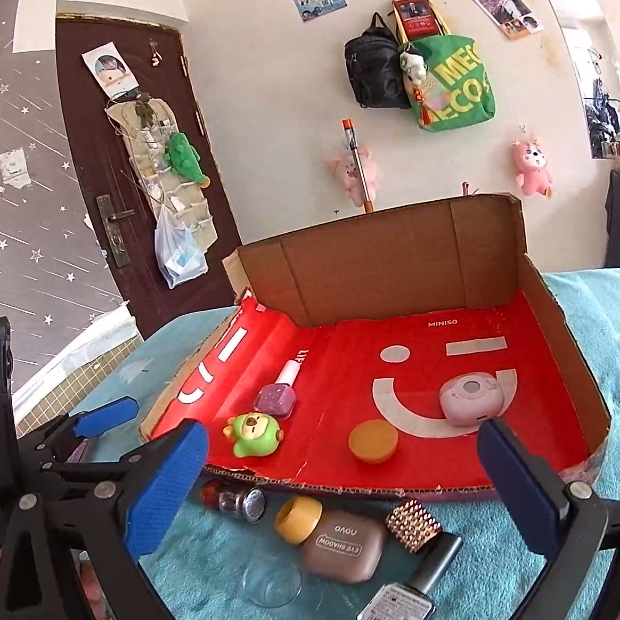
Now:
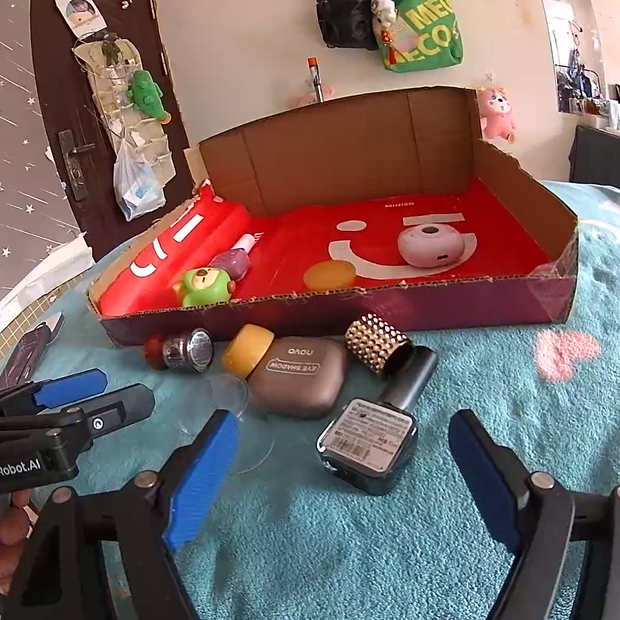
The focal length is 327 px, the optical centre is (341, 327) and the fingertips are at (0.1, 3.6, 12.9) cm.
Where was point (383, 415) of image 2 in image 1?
[409, 600]
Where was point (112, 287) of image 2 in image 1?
[161, 420]
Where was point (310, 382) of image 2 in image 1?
[353, 563]
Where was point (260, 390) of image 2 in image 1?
[310, 560]
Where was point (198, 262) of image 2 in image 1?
[245, 390]
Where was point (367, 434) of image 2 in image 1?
[395, 615]
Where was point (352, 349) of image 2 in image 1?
[391, 529]
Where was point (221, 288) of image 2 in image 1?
[270, 438]
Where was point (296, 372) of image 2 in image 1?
[341, 551]
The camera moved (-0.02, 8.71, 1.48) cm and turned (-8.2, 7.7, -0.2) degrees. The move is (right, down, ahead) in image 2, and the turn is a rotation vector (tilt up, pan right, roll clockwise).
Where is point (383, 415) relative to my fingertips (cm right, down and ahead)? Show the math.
In image 1: (409, 600)
Lens distortion: too large to triangulate
Depth by eye ≈ 13.2 cm
Right of the camera = (x - centre x) · depth / focal length = (383 - 341) · 13.2 / 327 = 1.7 cm
Down from the camera = (y - centre y) · depth / focal length = (415 - 327) · 13.2 / 327 = 3.6 cm
From the fingertips = (right, down, depth) - fingertips = (1.7, 3.6, 13.2) - (0.1, 3.6, 12.9) = (1.6, 0.0, 0.3) cm
Between the fingers? yes
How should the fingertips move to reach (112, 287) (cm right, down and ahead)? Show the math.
In image 1: (161, 420)
Lens distortion: too large to triangulate
Depth by eye ≈ 24.1 cm
Right of the camera ≈ -20.7 cm
Down from the camera ≈ -3.6 cm
From the fingertips = (right, down, depth) - fingertips = (-20.7, -3.6, 24.1) - (0.1, 3.6, 12.9) = (-20.8, -7.2, 11.2) cm
Between the fingers? no
